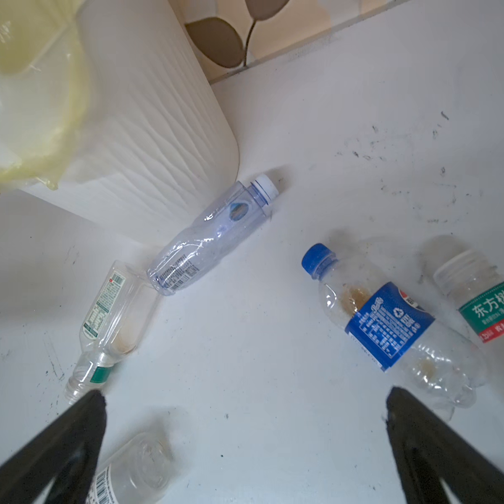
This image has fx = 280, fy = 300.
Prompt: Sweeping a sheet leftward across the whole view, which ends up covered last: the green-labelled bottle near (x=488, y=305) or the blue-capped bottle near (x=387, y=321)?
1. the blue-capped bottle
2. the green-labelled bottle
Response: 1

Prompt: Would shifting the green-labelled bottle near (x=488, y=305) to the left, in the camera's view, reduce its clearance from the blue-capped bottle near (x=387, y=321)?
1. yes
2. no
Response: 1

